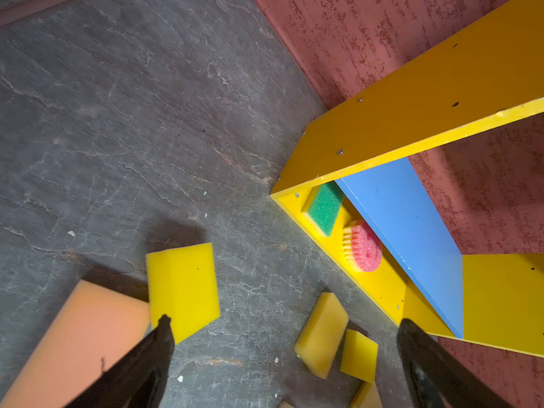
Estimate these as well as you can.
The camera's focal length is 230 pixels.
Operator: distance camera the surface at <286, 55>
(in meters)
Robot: 0.496 m
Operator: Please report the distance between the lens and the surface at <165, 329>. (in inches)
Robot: 3.6 in
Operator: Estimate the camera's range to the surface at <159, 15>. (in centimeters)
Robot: 33.4 cm
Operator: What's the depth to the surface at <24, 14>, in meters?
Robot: 0.247 m
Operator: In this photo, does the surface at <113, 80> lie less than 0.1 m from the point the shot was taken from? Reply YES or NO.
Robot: NO
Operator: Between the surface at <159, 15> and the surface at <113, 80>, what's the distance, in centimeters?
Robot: 12.5 cm
